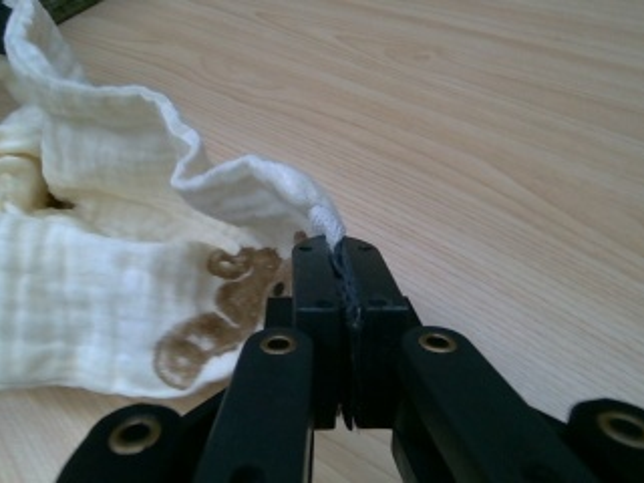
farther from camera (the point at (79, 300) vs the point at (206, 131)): The point at (206, 131)
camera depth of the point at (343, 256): 0.098 m
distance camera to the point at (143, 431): 0.057 m
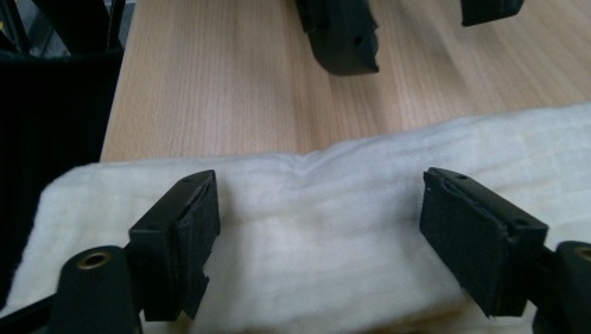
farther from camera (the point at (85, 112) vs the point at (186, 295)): The point at (85, 112)
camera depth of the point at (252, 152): 0.122 m
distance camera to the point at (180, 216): 0.065 m
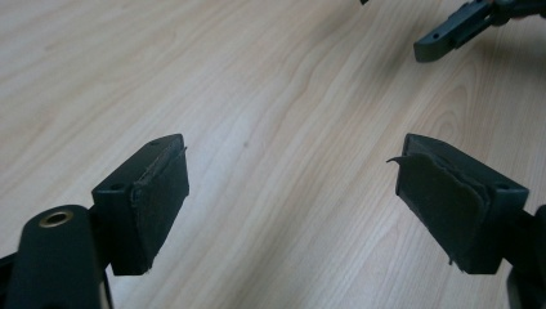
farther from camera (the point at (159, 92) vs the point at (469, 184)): The point at (159, 92)
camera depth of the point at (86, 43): 0.234 m
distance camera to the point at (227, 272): 0.156 m
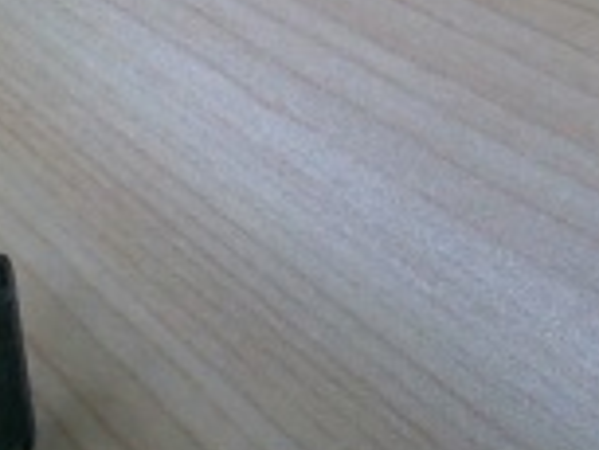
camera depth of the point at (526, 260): 0.103 m
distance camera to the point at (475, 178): 0.109 m
